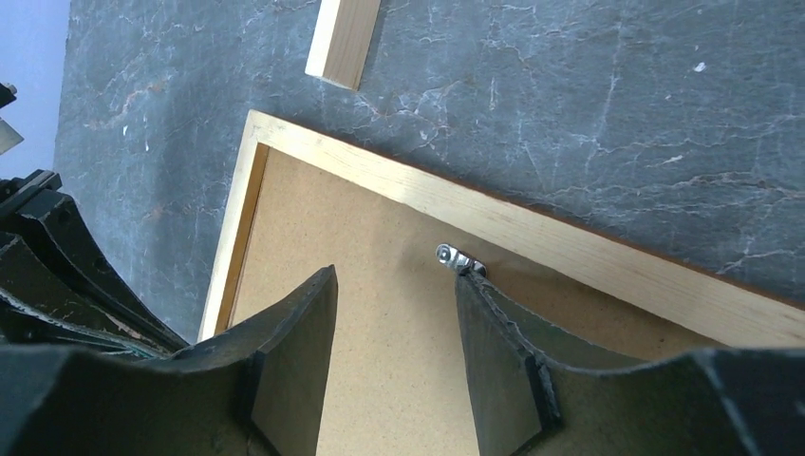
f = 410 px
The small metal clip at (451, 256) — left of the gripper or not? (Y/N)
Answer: N
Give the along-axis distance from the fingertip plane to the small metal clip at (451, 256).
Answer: 1.1 cm in the pointing direction.
